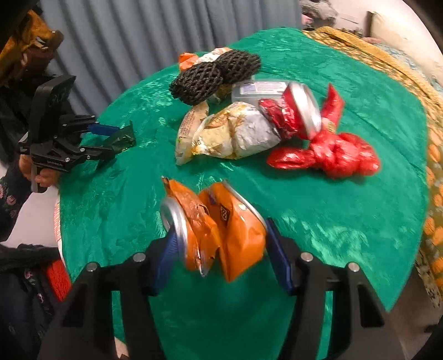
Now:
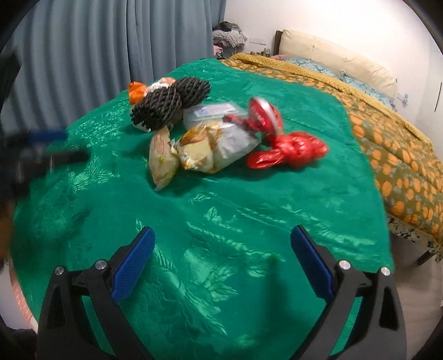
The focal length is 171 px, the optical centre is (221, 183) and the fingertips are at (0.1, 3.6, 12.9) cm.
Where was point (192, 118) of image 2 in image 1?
[235, 94]
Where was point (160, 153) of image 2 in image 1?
[184, 132]
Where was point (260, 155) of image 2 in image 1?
[285, 152]
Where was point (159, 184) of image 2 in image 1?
[178, 161]
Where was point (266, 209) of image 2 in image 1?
[267, 215]
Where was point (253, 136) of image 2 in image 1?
[273, 131]
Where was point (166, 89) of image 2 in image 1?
[203, 65]
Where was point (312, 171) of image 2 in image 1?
[351, 187]
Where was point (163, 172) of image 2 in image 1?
[180, 151]
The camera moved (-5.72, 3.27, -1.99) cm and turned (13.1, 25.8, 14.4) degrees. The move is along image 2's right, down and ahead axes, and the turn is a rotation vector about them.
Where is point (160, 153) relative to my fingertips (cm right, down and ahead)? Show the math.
Same point in image 1: (184, 132)
Lens distortion: small
With the camera's turn undone = (184, 132) rotated by (-13.1, -25.8, -14.4) degrees = (82, 189)
Shift in x = 82 - 160 = -78 px
Pixels from centre = 82 - 221 = -139 px
Depth = (focal length * move right - pixels from centre * move ahead) / shift = (171 * (-5.72) - (-139) * (-1.99)) / (-78) = (-978.12 - 276.61) / (-78) = -1254.73 / (-78) = 16.1 cm
Right of the camera: about -6.1 cm
Down from the camera: about -3.0 cm
Offset = (right, down, depth) - fingertips = (-6.1, -3.0, 16.1) - (0.1, 3.6, 12.9) = (-6.2, -6.6, 3.2) cm
Would closing now pinch that exact spot? no
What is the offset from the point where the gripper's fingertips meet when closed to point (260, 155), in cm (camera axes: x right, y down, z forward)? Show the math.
Same point in image 1: (285, 152)
Lens distortion: small
With the camera's turn undone = (285, 152) rotated by (-13.1, -25.8, -14.4) degrees = (201, 188)
Shift in x = 201 - 260 = -59 px
Pixels from centre = 201 - 221 = -20 px
Depth = (focal length * move right - pixels from centre * move ahead) / shift = (171 * (-5.72) - (-20) * (-1.99)) / (-59) = (-978.12 - 39.8) / (-59) = -1017.92 / (-59) = 17.3 cm
Right of the camera: about 4.1 cm
Down from the camera: about -2.9 cm
Offset = (right, down, depth) - fingertips = (4.1, -2.9, 17.3) - (0.1, 3.6, 12.9) = (4.0, -6.5, 4.4) cm
Would closing now pinch that exact spot? no
